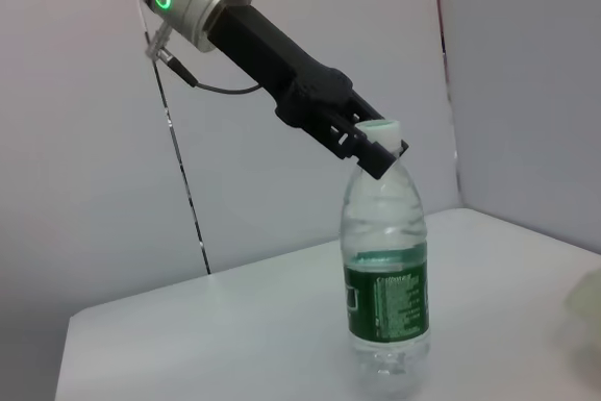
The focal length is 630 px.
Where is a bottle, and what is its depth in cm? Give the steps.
Location: (384, 231)
Endpoints: (346, 280), (426, 278)
Apparent size = √((426 − 346)² + (280 − 278)²) = 80 px
Real size ≈ 5.8 cm
Distance = focal length × real size ÷ apparent size = 630 × 5.8 ÷ 80 = 45.7 cm
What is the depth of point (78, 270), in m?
0.841
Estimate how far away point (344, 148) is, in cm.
42.6
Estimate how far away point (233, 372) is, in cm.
60.6
